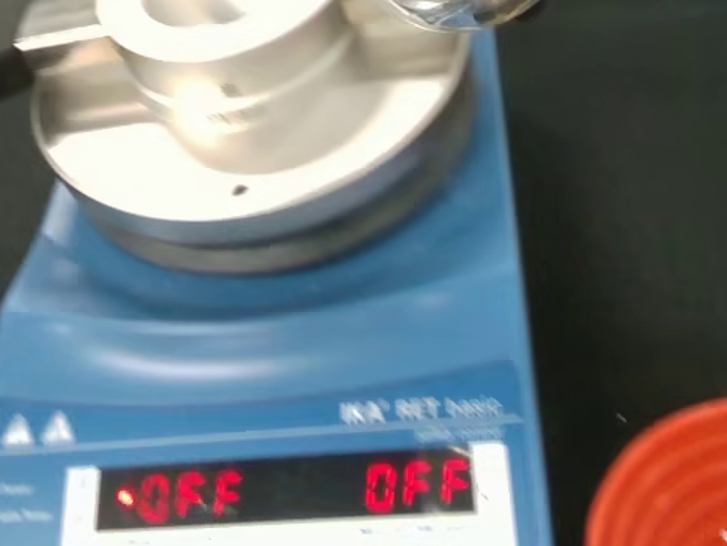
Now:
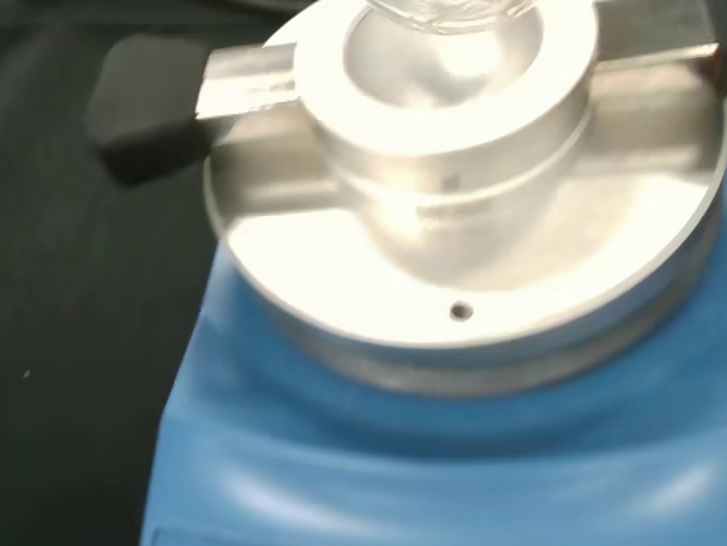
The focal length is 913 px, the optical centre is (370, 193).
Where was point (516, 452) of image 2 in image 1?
[296, 312]
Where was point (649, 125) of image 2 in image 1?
[404, 41]
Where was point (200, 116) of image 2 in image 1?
[20, 46]
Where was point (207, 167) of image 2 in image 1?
[34, 98]
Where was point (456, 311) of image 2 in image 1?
[237, 191]
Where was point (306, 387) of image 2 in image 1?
[126, 282]
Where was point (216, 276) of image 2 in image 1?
[53, 202]
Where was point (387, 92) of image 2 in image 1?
[177, 20]
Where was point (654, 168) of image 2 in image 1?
[405, 73]
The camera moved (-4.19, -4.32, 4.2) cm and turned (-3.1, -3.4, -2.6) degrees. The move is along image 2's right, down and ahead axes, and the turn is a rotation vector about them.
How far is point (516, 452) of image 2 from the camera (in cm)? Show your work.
In image 1: (296, 312)
Lens distortion: small
Without the rotation = (296, 312) rotated by (3.1, 3.4, 2.6) degrees = (346, 260)
Shift in y = 260 − 452 = -192 px
Pixels from centre = 260 − 193 = 67 px
Depth = (focal length × move down − pixels from centre × move ahead) / shift = (913 × (-4.32) − 67 × 4.2) / (-192) = (-3944.16 − 281.4) / (-192) = -4225.56 / (-192) = 22.0 cm
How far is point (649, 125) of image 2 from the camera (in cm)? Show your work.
In image 1: (404, 41)
Lens distortion: small
Without the rotation = (404, 41) rotated by (3.1, 3.4, 2.6) degrees = (467, -8)
Shift in x = 467 − 649 = -182 px
Pixels from centre = 467 − 370 = 97 px
Depth = (focal length × move right − pixels from centre × move ahead) / shift = (913 × (-4.19) − 97 × 4.2) / (-182) = (-3825.47 − 407.4) / (-182) = -4232.87 / (-182) = 23.3 cm
